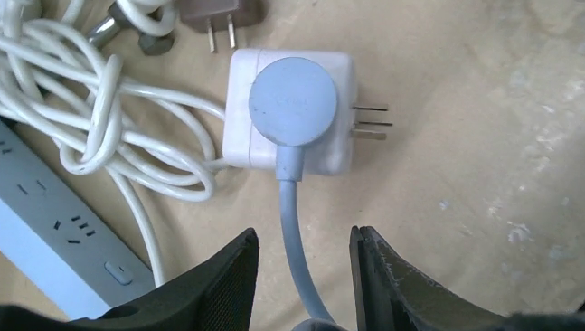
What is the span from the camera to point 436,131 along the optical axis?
0.216 metres

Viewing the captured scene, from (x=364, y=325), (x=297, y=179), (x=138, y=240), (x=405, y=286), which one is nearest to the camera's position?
(x=405, y=286)

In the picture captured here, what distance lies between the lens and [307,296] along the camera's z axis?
0.162 m

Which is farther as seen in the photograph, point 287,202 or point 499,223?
point 499,223

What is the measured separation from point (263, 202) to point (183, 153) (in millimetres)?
56

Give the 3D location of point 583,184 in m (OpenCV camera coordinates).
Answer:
(0.162, 0.010, 0.199)

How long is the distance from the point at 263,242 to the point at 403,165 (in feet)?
0.323

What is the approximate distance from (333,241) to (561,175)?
13.5cm

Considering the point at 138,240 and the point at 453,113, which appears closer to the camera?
the point at 453,113

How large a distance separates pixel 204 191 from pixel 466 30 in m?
0.174

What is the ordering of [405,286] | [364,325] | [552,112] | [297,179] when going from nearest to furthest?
1. [405,286]
2. [364,325]
3. [297,179]
4. [552,112]

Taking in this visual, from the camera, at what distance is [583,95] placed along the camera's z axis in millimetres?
196

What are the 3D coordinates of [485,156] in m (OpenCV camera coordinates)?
(0.110, -0.005, 0.211)

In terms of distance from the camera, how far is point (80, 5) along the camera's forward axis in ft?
0.801

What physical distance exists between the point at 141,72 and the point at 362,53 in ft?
0.458

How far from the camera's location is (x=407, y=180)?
22.2 centimetres

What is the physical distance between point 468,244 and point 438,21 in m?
0.129

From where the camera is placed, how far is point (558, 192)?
0.202 metres

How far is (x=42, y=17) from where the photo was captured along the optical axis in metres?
0.269

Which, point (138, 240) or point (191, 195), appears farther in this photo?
point (138, 240)

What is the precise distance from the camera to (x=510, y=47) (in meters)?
0.203

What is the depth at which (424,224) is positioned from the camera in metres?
0.221

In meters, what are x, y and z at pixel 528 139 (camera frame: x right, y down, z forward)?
(0.132, -0.014, 0.204)
